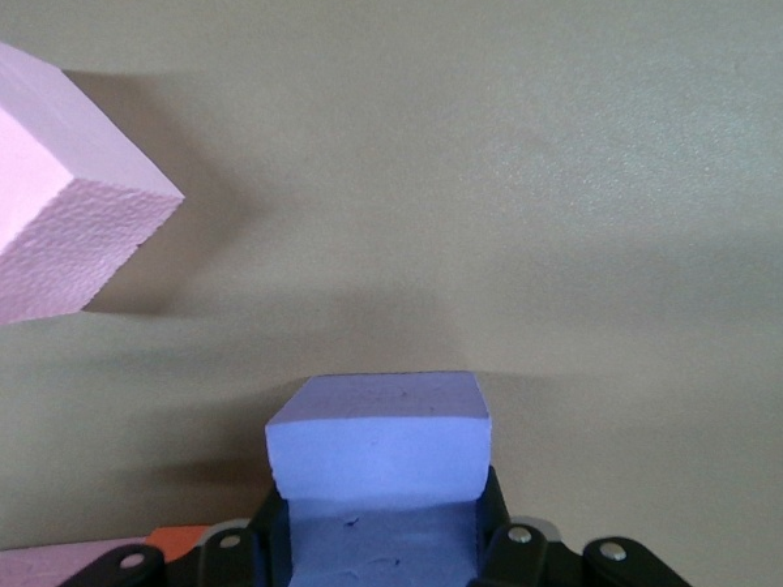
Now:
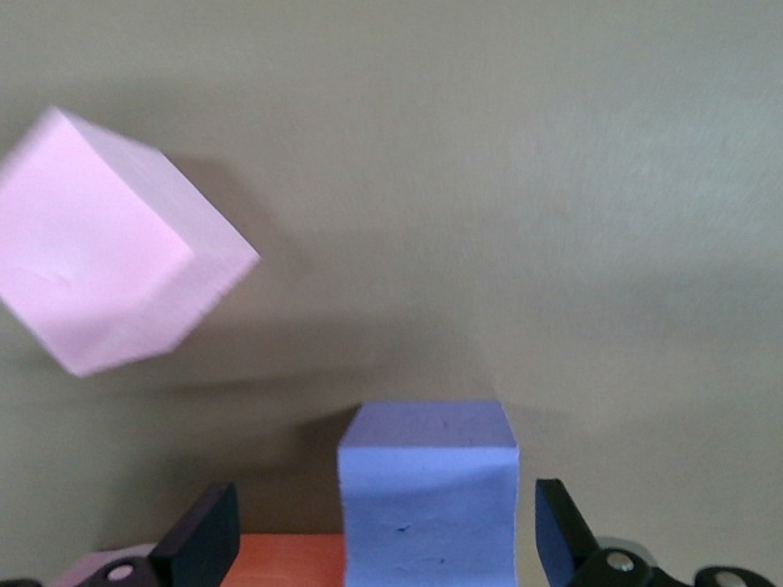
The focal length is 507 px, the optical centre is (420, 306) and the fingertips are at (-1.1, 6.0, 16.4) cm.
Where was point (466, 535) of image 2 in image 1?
[424, 528]
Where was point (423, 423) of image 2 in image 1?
[377, 393]
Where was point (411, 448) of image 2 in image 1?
[358, 418]
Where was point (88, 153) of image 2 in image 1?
out of view
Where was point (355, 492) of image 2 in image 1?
[291, 479]
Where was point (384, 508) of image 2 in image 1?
[328, 497]
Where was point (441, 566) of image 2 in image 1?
[397, 569]
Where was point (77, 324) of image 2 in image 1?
out of view
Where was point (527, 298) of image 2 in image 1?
[506, 251]
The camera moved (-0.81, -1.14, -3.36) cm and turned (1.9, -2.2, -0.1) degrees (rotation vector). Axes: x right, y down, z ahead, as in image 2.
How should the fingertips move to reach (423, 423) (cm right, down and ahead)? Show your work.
Same point in image 1: (377, 393)
Lens distortion: small
With the camera's turn undone = (377, 393) rotated by (-1.9, 2.2, 0.1) degrees = (396, 410)
Parallax in x = 396 - 423 = -27 px
Pixels from centre = 396 - 420 = -24 px
Depth = (focal length * move right - pixels from centre * move ahead) / parallax = (507 * (-0.81) - (-24) * (-3.36)) / (-27) = (-410.67 - 80.64) / (-27) = -491.31 / (-27) = 18.2 cm
Right of the camera = (x - centre x) * depth / focal length = (423 - 420) * 18.2 / 507 = 0.1 cm
Down from the camera = (y - centre y) * depth / focal length = (423 - 306) * 18.2 / 507 = 4.2 cm
From the fingertips = (right, down, depth) - fingertips = (0.1, 4.2, 18.2) - (-1.1, 6.0, 16.4) = (1.2, -1.8, 1.8) cm
Between the fingers? no
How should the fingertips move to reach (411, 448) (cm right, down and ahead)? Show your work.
Same point in image 1: (358, 418)
Lens distortion: small
With the camera's turn undone = (358, 418) rotated by (-1.9, 2.2, 0.1) degrees = (377, 435)
Parallax in x = 377 - 411 = -34 px
Pixels from centre = 377 - 420 = -43 px
Depth = (focal length * move right - pixels from centre * move ahead) / parallax = (507 * (-0.81) - (-43) * (-3.36)) / (-34) = (-410.67 - 144.48) / (-34) = -555.15 / (-34) = 16.3 cm
Right of the camera = (x - centre x) * depth / focal length = (411 - 420) * 16.3 / 507 = -0.3 cm
Down from the camera = (y - centre y) * depth / focal length = (448 - 306) * 16.3 / 507 = 4.6 cm
From the fingertips = (right, down, depth) - fingertips = (-0.3, 4.6, 16.3) - (-1.1, 6.0, 16.4) = (0.8, -1.4, -0.1) cm
Between the fingers? maybe
